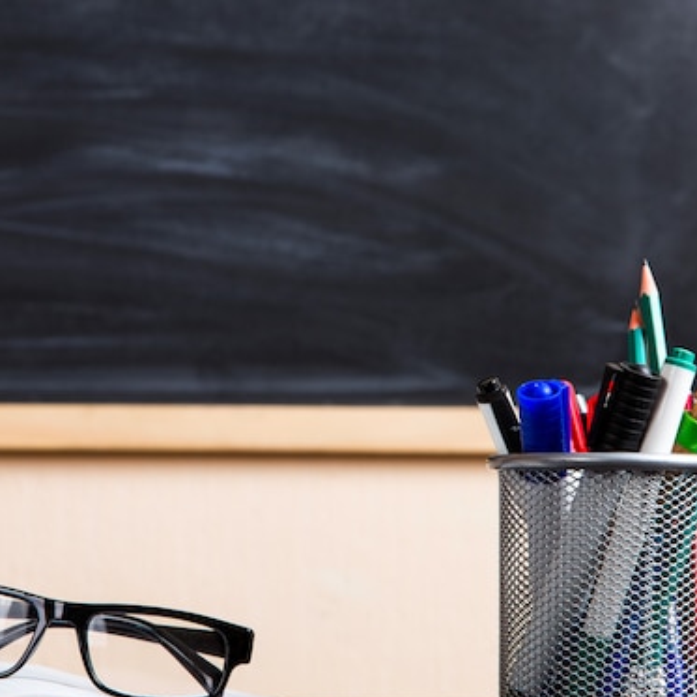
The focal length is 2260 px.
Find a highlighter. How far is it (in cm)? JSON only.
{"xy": [669, 402], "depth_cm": 81.9}
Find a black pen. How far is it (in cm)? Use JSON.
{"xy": [499, 415], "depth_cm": 84.5}
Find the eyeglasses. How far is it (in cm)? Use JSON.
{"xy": [98, 626], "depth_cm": 85.2}
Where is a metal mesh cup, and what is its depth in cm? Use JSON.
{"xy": [611, 591], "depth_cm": 81.3}
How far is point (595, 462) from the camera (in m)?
0.813
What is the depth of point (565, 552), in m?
0.823
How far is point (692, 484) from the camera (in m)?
0.825
